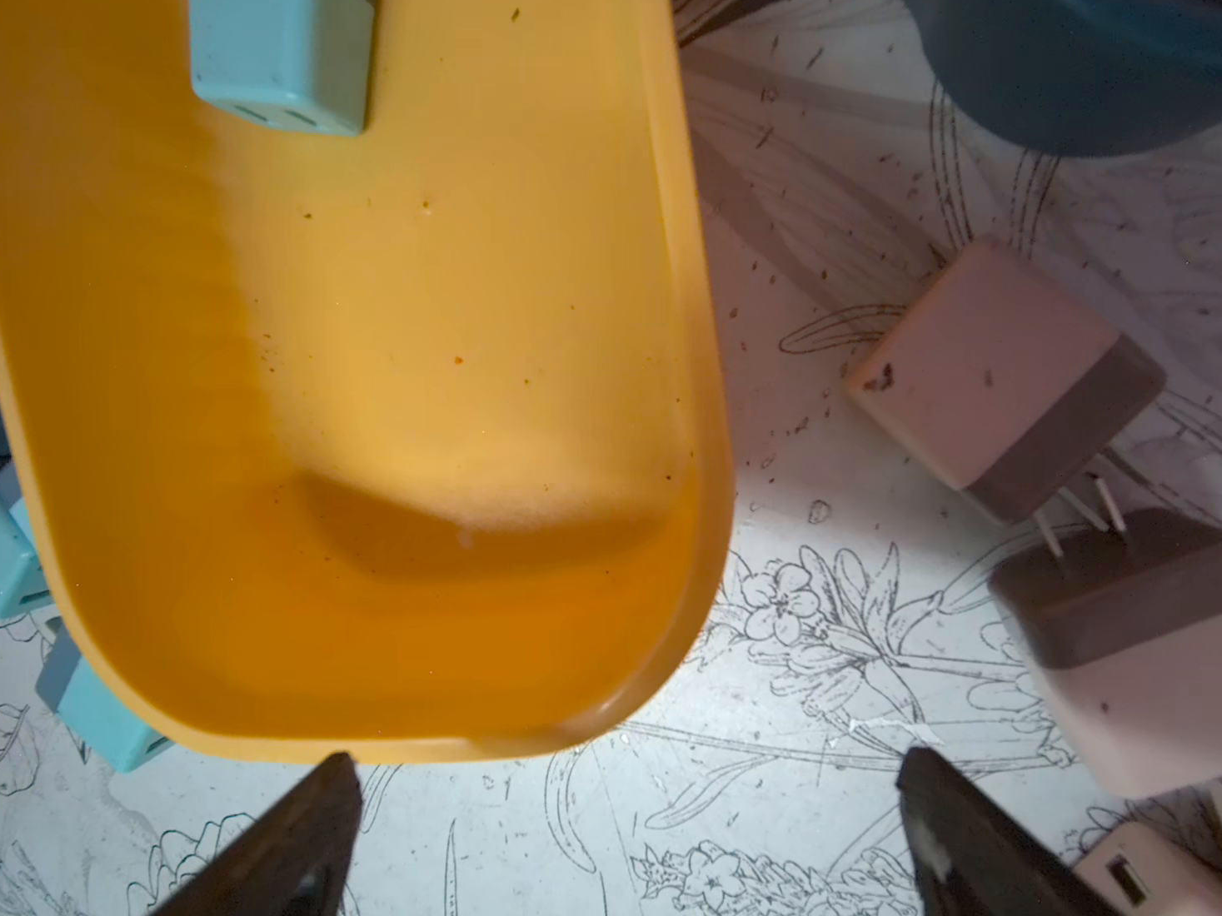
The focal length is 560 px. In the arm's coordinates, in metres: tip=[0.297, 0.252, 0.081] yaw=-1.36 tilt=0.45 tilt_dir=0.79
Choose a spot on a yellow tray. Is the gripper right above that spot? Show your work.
Yellow tray: pixel (361, 398)
Where the gripper would land: (697, 631)
Gap right in the picture ≈ -0.109 m
Gap up in the picture ≈ 0.063 m
Picture right, in the arm's axes = (cos(yaw), sin(yaw)) = (cos(-1.36), sin(-1.36)) = (0.209, -0.978)
Picture up, in the arm's axes = (-sin(yaw), cos(yaw)) = (0.978, 0.209)
Move = gap right · picture right + gap up · picture up = -0.109 · (0.209, -0.978) + 0.063 · (0.978, 0.209) = (0.039, 0.120) m
Goal = tip + move = (0.297, 0.252) + (0.039, 0.120) = (0.336, 0.372) m
Distance to move = √(0.039² + 0.120²) = 0.126 m
Lined up (within 0.02 m)? 0.126 ≥ 0.02, so no
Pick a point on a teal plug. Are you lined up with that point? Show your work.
Teal plug: pixel (284, 33)
Where the gripper would land: (697, 631)
Gap right in the picture ≈ -0.105 m
Gap up in the picture ≈ 0.150 m
Picture right, in the arm's axes = (cos(yaw), sin(yaw)) = (cos(-1.36), sin(-1.36)) = (0.209, -0.978)
Picture up, in the arm's axes = (-sin(yaw), cos(yaw)) = (0.978, 0.209)
Move = gap right · picture right + gap up · picture up = -0.105 · (0.209, -0.978) + 0.150 · (0.978, 0.209) = (0.125, 0.134) m
Goal = tip + move = (0.297, 0.252) + (0.125, 0.134) = (0.422, 0.386) m
Distance to move = √(0.125² + 0.134²) = 0.183 m
Lined up (within 0.02 m)? 0.183 ≥ 0.02, so no
